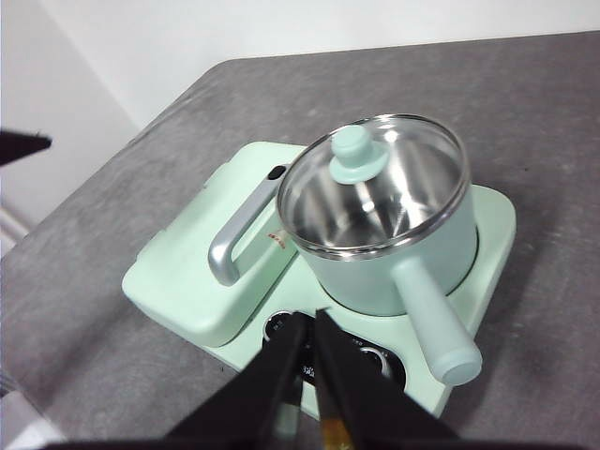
Which is farther from the spot the photo was taken from, the point at 227,82 or the point at 494,354? Answer in a sentence.
Depth comparison of the point at 227,82 and the point at 494,354: the farther is the point at 227,82.
So is the point at 153,179 further from the camera than 40 in, would you say?
no
What's the z-distance of the point at 33,268 from the camera? Answer in a sentence.
The point at 33,268 is at a depth of 28.3 in.
The point at 584,67 or the point at 74,142: which one is farther away from the camera? Answer in a sentence.
Seen from the camera, of the point at 584,67 and the point at 74,142 the further one is the point at 74,142.
So how far away from us is the point at 81,289 in this picture? Answer in a sentence.
The camera is separated from the point at 81,289 by 24.8 in.
If you measured straight from the point at 81,289 to the point at 74,142 with a ruler, what would you get? Answer in a sentence.
The point at 74,142 lies at a distance from the point at 81,289 of about 38.0 in.
how far away is the point at 584,67 from the point at 153,179
Answer in a sentence.
The real-world distance between the point at 153,179 and the point at 584,67 is approximately 27.3 in.
I need the actual distance from the point at 33,268 to the point at 494,354, not the on-screen one. Answer in a sentence.
The 3D distance between the point at 33,268 and the point at 494,354 comes to 28.4 in.
